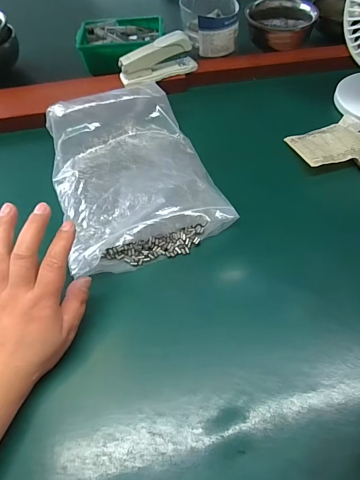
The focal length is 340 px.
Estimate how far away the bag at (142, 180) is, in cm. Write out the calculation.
Edges: (120, 88), (157, 260)
Actual span ≈ 21.8 cm
Span in the image = sqrt((157 - 120)^2 + (260 - 88)^2) = 176 px
Depth = focal length * actual span / span in the image = 340 * 21.8 / 176 = 42.1 cm
